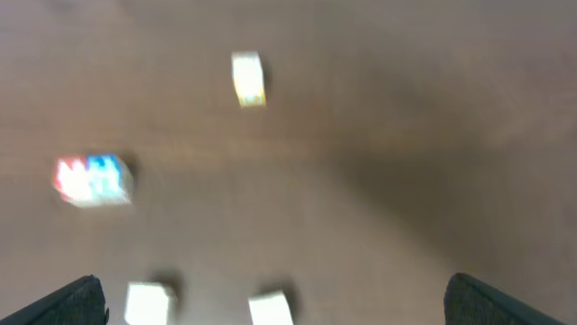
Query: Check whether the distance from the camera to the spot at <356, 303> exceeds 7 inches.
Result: Yes
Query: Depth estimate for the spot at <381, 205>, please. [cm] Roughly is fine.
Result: 35 centimetres
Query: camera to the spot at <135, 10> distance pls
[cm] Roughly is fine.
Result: 45 centimetres
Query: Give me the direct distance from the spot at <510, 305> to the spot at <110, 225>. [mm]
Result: 353 millimetres
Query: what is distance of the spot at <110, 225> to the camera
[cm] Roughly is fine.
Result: 34 centimetres
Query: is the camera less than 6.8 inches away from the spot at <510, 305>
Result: Yes
